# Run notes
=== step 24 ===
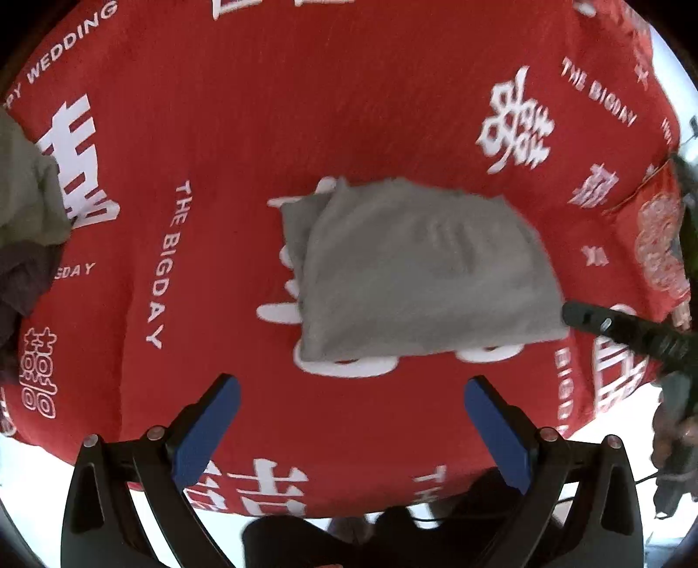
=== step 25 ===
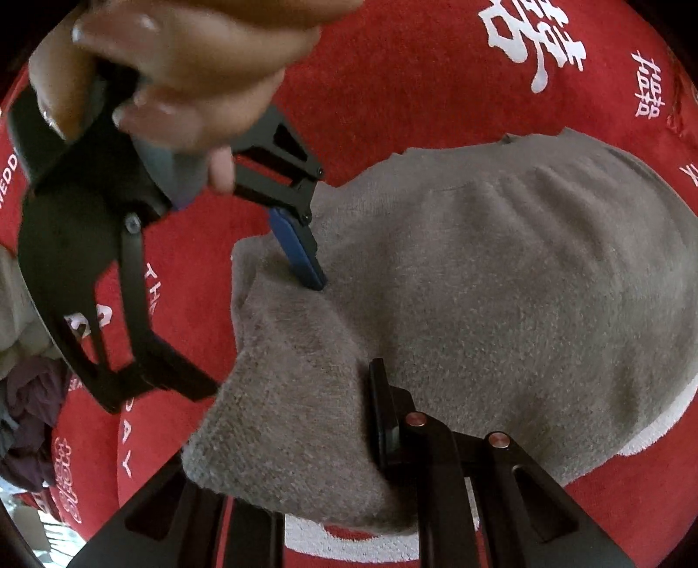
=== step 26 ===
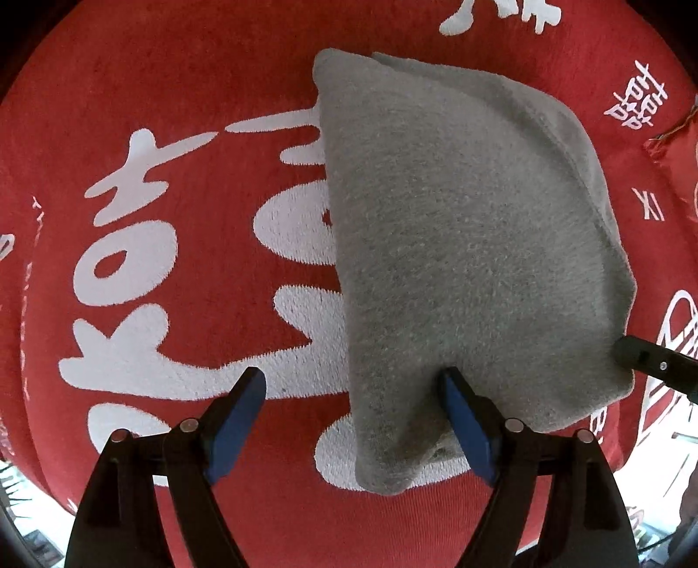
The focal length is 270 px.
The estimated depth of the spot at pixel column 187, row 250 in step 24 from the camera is 13.8 in.
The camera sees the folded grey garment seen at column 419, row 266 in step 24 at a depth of 13.2 in.
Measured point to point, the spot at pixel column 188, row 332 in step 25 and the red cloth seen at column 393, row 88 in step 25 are 11.9 in apart.
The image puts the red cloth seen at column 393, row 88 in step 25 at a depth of 7.4 in.
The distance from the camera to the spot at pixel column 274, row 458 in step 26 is 5.6 in.
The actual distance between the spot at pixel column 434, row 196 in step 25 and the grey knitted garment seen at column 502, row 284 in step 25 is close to 3.3 in.
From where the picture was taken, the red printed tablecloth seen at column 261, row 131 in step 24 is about 12.4 in away.
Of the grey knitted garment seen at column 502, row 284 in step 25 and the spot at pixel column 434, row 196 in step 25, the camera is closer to the grey knitted garment seen at column 502, row 284 in step 25.
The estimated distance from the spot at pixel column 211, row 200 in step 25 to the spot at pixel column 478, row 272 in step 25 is 10.3 in.
